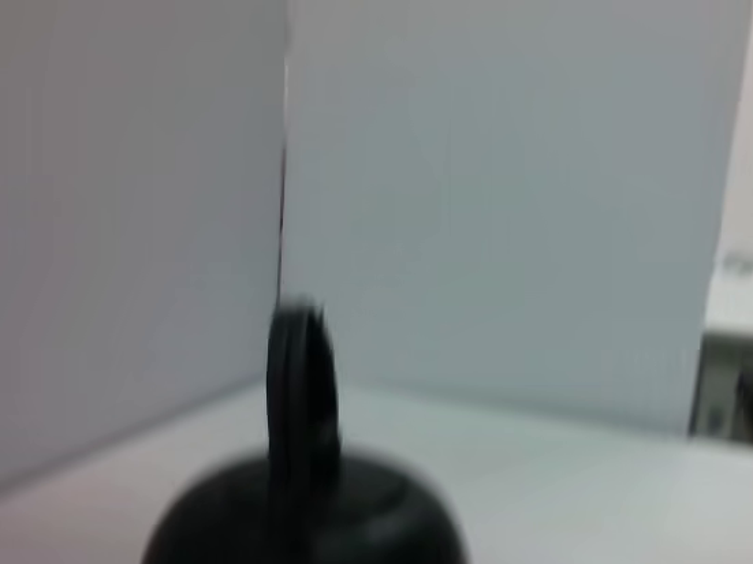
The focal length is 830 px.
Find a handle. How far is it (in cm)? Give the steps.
Position in the image: (302, 385)
Edges: (299, 303), (306, 518)
Apparent size = sqrt((306 - 299)^2 + (518 - 303)^2) = 215 px
Actual size ≈ 8.3 cm
Depth = focal length * actual size / apparent size = 830 * 8.3 / 215 = 32.0 cm
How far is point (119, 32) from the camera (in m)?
0.56
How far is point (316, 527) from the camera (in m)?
0.30
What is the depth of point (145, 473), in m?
0.56
